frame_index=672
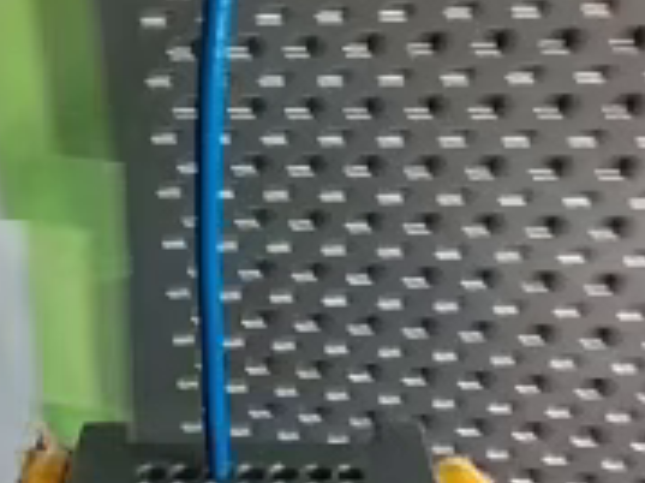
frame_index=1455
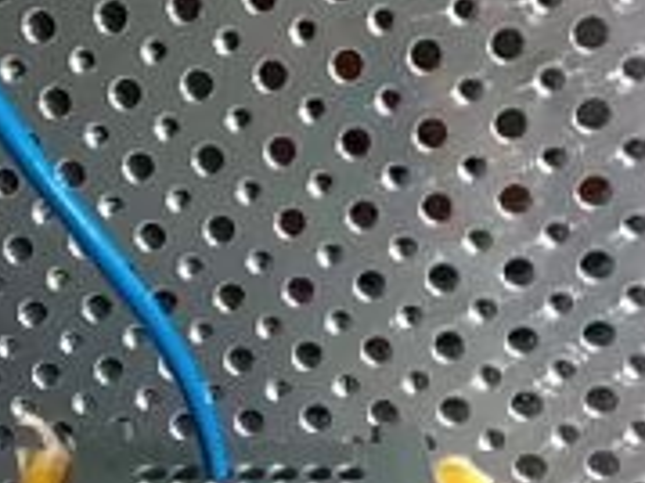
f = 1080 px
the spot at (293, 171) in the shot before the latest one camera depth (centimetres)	37.7
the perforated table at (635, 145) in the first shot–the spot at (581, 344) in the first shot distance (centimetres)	7.2
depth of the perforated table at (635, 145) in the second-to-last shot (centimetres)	35.1
